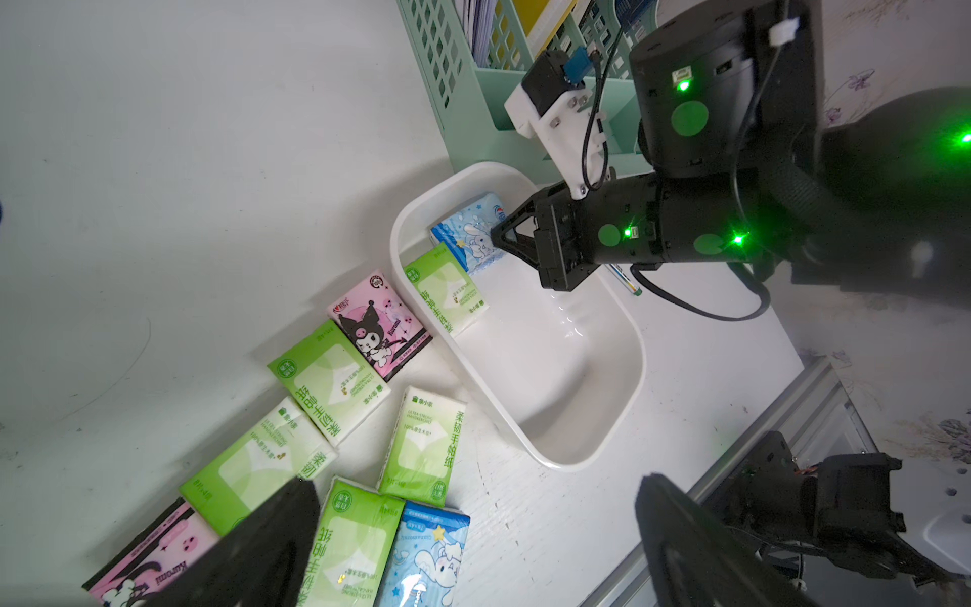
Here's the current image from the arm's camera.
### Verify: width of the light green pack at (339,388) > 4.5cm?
Yep

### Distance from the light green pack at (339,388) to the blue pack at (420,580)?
13.7cm

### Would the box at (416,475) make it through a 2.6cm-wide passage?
Nope

